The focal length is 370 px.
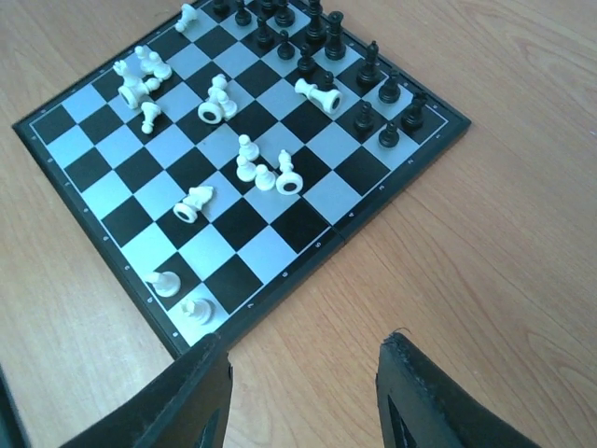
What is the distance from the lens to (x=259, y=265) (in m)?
0.261

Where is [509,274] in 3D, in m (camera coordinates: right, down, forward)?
(0.151, 0.037, 0.260)

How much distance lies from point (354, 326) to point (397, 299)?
3.7 cm

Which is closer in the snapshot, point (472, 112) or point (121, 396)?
point (121, 396)

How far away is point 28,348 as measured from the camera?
0.270m

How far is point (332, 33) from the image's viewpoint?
0.299 m

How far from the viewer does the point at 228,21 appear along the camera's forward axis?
0.346 metres

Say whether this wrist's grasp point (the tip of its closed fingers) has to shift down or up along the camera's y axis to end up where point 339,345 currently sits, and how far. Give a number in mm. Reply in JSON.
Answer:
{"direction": "down", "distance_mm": 51}

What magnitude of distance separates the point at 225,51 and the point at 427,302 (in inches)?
10.87

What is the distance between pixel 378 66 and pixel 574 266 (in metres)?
0.214

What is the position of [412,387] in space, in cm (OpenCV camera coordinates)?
(2.0, 2.9, 6.4)

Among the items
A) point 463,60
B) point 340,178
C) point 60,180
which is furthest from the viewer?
point 463,60

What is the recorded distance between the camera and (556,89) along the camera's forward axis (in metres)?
0.310

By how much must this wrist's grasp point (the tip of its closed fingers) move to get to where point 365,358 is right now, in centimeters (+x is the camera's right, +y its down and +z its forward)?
(4.4, 5.9, 15.4)

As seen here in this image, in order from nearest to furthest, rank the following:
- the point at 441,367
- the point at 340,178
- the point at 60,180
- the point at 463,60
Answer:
the point at 441,367
the point at 340,178
the point at 60,180
the point at 463,60

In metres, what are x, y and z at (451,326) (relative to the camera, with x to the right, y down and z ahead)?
(0.105, 0.071, 0.252)

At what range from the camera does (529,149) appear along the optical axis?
11.50 inches

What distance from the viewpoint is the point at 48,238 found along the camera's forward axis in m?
0.300

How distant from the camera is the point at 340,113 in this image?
0.299m

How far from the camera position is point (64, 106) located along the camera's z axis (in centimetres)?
32.7

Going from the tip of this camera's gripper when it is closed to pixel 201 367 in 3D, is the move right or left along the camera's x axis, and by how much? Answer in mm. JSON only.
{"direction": "left", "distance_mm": 20}

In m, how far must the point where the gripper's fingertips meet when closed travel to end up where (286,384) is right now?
0.170

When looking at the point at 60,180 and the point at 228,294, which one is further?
the point at 60,180

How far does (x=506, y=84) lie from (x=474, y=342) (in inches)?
8.73

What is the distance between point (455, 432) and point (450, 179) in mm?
266

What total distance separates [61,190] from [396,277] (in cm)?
27.6

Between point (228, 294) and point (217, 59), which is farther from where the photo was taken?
point (217, 59)
